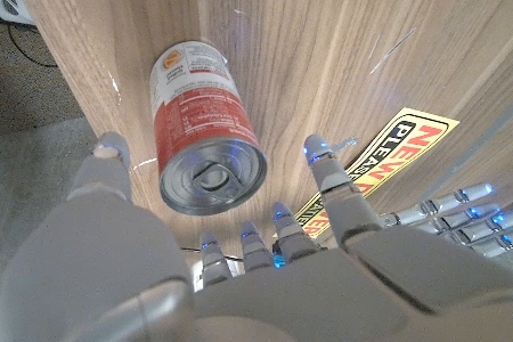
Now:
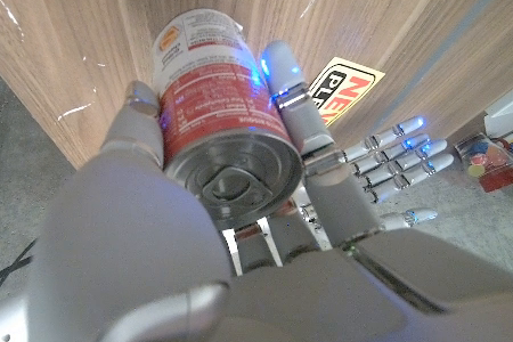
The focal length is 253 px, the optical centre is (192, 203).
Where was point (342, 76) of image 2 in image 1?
[411, 126]
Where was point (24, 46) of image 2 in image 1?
[119, 108]
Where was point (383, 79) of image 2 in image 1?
[457, 127]
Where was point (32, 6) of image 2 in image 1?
[133, 76]
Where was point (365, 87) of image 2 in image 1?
[436, 135]
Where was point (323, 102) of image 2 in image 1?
[390, 150]
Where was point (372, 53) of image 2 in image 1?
[445, 102]
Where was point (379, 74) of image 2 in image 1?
[452, 122]
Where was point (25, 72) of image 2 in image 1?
[115, 129]
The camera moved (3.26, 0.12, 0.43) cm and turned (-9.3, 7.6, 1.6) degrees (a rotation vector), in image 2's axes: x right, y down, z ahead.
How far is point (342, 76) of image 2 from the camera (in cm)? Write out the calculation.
Match in image 1: (411, 126)
Lens distortion: small, but non-square pixels can throw off triangulation
Depth ≈ 30.5 cm
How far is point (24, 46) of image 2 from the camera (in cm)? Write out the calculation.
Match in image 1: (119, 108)
Lens distortion: small, but non-square pixels can throw off triangulation
Depth ≈ 18.8 cm
